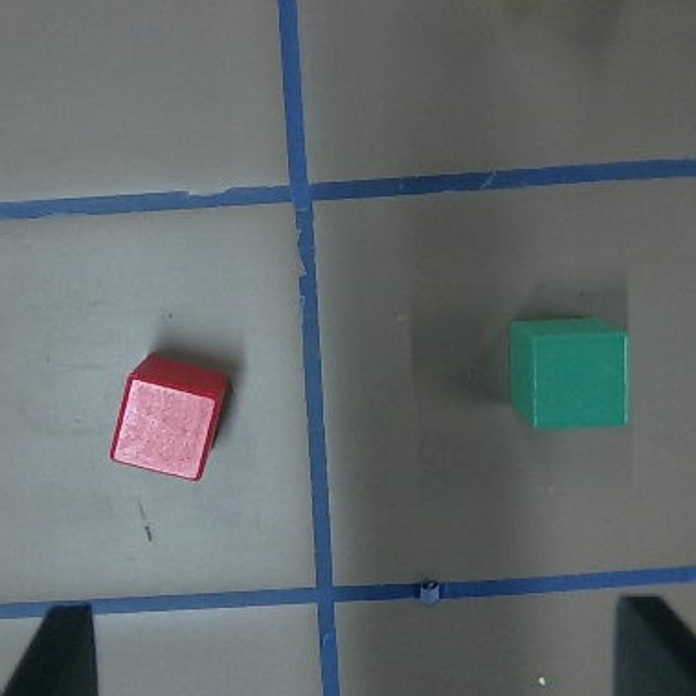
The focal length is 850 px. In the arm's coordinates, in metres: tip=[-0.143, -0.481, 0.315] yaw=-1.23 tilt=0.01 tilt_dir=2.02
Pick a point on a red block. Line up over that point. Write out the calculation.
Red block: pixel (173, 401)
Going straight down, the gripper lands at: (316, 347)
Gap right in the picture ≈ -0.076 m
Gap up in the picture ≈ -0.019 m
Picture right, in the arm's axes = (cos(yaw), sin(yaw)) = (cos(-1.23), sin(-1.23)) = (0.334, -0.942)
Picture up, in the arm's axes = (-sin(yaw), cos(yaw)) = (0.942, 0.334)
Move = gap right × picture right + gap up × picture up = -0.076 × (0.334, -0.942) + (-0.019) × (0.942, 0.334) = (-0.043, 0.065) m
Target = tip + move = (-0.143, -0.481) + (-0.043, 0.065) = (-0.186, -0.416) m
Length of the move = √((-0.043)² + 0.065²) = 0.078 m
Already lined up (within 0.02 m)? 0.078 ≥ 0.02, so no
